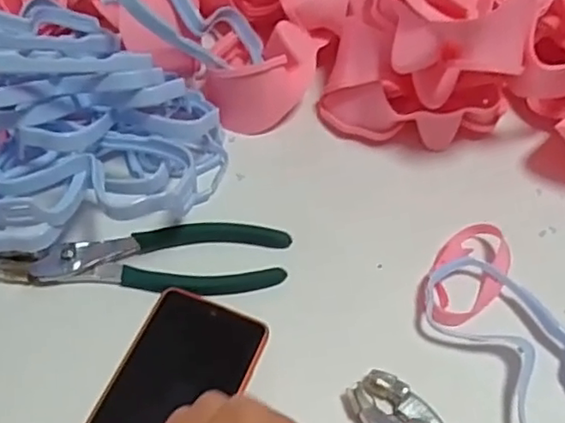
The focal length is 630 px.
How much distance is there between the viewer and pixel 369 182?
0.55 metres

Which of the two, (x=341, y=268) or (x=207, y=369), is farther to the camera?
(x=341, y=268)

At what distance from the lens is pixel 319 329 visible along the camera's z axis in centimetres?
54.1

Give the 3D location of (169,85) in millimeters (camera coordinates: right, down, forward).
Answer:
(-84, -91, 468)

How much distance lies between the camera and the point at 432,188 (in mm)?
541

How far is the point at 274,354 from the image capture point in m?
0.53

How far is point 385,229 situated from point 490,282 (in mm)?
116

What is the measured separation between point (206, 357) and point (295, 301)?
162 mm

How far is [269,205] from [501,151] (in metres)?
0.20

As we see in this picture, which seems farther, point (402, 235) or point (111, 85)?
point (402, 235)

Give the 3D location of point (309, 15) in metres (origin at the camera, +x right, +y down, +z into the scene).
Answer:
(0.020, -0.161, 0.550)

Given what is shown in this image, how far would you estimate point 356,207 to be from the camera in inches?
21.77

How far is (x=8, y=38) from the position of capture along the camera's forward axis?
0.43 meters

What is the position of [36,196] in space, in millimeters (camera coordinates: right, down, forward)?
(-174, -10, 436)

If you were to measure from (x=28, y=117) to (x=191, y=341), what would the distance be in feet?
0.64

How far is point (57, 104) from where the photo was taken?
455 mm

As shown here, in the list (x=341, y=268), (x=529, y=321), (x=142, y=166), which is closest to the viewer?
(x=529, y=321)

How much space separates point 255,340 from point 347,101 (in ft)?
0.72

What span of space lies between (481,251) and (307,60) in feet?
0.69

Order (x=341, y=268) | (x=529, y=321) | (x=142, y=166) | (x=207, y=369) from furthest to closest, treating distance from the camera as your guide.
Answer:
(x=341, y=268)
(x=142, y=166)
(x=529, y=321)
(x=207, y=369)

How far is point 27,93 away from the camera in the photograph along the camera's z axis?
42.8 centimetres

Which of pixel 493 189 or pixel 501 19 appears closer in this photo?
pixel 501 19

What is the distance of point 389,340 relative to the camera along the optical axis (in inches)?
20.83
